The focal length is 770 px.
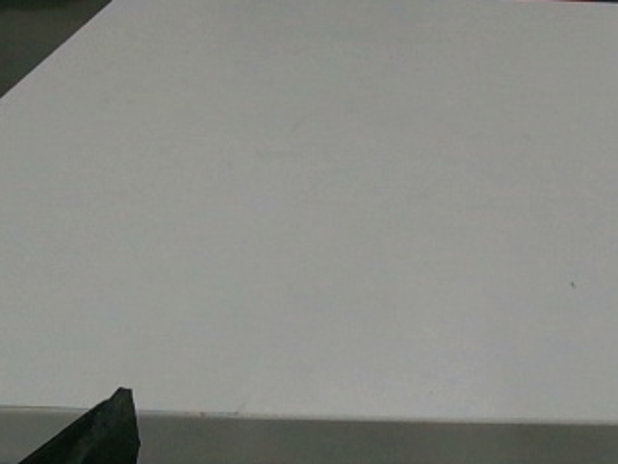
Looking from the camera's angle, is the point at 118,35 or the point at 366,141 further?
the point at 118,35

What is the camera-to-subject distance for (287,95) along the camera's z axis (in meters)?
0.549

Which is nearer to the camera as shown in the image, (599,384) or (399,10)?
(599,384)

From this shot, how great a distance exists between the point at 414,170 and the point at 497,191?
0.166ft

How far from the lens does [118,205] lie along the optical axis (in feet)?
1.309

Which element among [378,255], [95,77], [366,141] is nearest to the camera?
[378,255]

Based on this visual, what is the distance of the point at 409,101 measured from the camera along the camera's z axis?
0.539 metres

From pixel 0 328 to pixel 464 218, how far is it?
0.217 metres

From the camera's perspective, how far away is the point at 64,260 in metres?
0.352

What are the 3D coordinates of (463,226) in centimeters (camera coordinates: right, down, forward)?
(7.7, -0.3, 37.9)

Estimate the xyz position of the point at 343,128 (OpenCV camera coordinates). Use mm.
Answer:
(23, -66, 494)

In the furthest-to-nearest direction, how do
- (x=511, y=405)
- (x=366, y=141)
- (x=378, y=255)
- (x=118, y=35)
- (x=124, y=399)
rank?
(x=118, y=35) → (x=366, y=141) → (x=378, y=255) → (x=511, y=405) → (x=124, y=399)

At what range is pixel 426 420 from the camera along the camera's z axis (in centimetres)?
25.6

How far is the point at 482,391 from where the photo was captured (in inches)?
10.53

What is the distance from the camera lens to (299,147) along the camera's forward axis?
46.5cm

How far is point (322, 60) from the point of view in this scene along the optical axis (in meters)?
0.620

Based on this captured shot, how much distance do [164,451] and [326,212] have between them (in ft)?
0.531

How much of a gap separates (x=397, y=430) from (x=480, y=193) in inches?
7.39

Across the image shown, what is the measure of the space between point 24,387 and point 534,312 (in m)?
0.198

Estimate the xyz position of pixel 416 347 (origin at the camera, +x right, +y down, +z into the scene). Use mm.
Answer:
(42, 44, 291)

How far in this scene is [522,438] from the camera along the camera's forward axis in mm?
256

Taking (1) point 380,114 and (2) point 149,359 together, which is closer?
(2) point 149,359

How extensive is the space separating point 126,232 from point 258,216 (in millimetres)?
64
